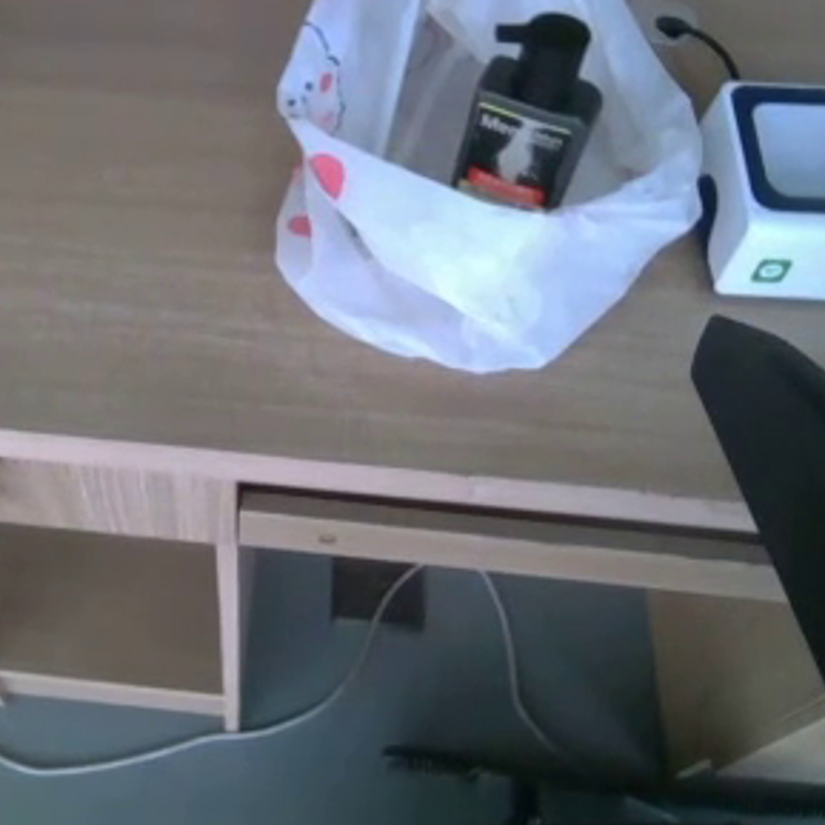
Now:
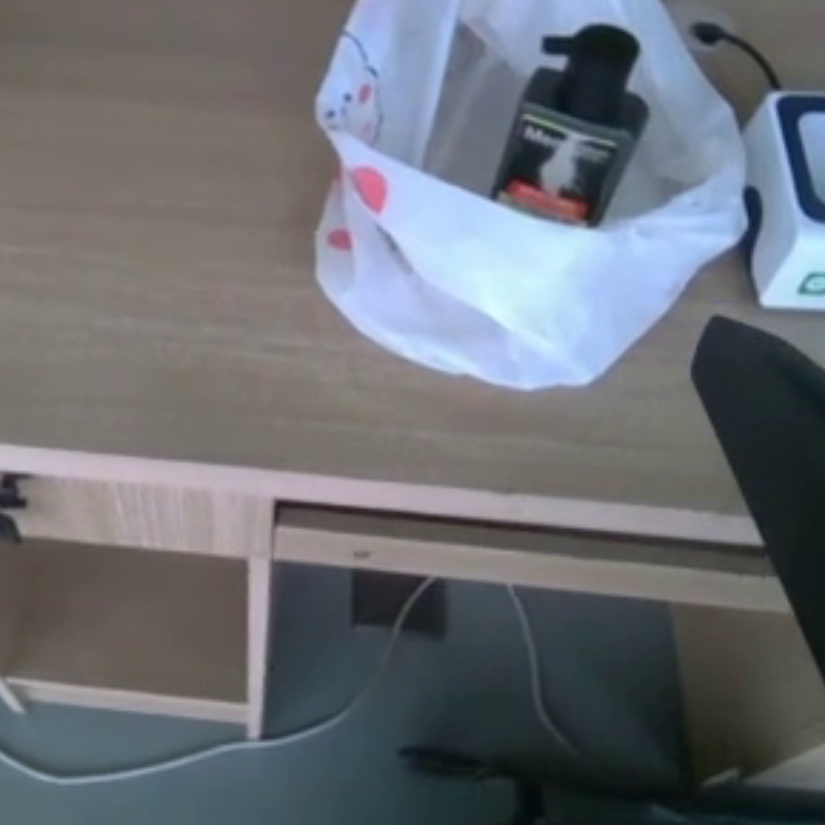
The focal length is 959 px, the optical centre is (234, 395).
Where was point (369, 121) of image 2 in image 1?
[331, 109]
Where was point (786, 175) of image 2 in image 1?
[740, 164]
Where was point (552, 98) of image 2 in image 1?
[507, 86]
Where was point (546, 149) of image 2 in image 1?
[503, 137]
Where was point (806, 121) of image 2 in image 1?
[761, 111]
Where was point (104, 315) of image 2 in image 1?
[68, 300]
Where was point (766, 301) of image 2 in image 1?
[721, 288]
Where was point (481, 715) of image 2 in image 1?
[458, 707]
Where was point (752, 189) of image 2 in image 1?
[707, 178]
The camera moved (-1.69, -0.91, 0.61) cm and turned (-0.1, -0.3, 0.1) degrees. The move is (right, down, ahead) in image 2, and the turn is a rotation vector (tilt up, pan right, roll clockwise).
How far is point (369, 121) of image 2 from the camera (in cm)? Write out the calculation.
In image 1: (331, 109)
Lens distortion: small
Without the rotation = (331, 109) rotated by (0.1, 0.3, -0.1) degrees = (336, 107)
Shift in x = 336 - 369 = -33 px
Pixels from centre = 336 - 234 = 102 px
Depth = (focal length · move right - pixels from centre · move ahead) / shift = (959 · (-1.69) - 102 · 0.61) / (-33) = (-1620.71 - 62.22) / (-33) = -1682.93 / (-33) = 51.0 cm
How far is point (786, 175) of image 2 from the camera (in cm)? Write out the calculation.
In image 1: (740, 164)
Lens distortion: small
Without the rotation = (740, 164) rotated by (0.1, 0.3, -0.1) degrees = (746, 161)
Shift in x = 746 - 786 = -40 px
Pixels from centre = 746 - 234 = 512 px
Depth = (focal length · move right - pixels from centre · move ahead) / shift = (959 · (-1.69) - 512 · 0.61) / (-40) = (-1620.71 - 312.32) / (-40) = -1933.03 / (-40) = 48.3 cm
